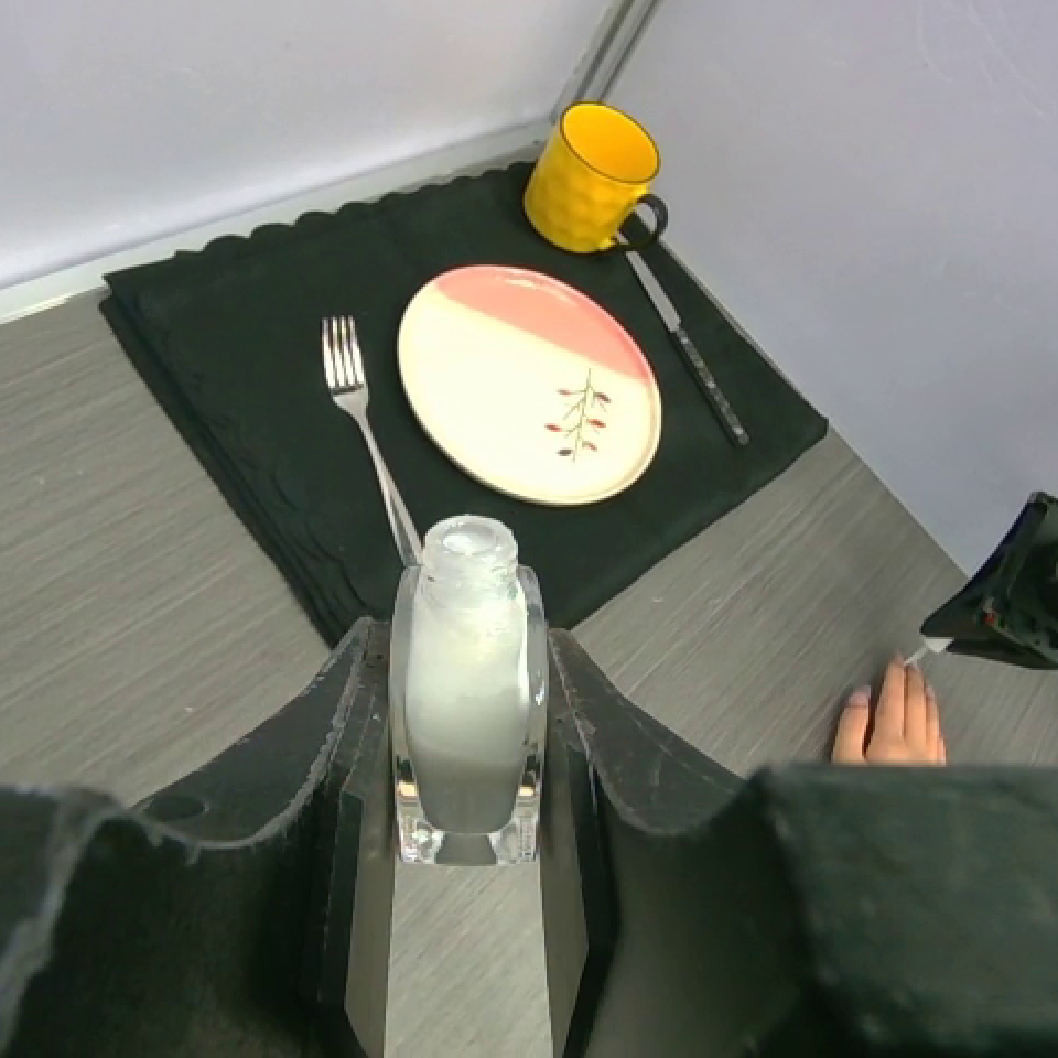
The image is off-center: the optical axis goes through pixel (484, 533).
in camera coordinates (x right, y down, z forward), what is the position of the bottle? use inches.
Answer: (-0.1, 0.5, 4.3)
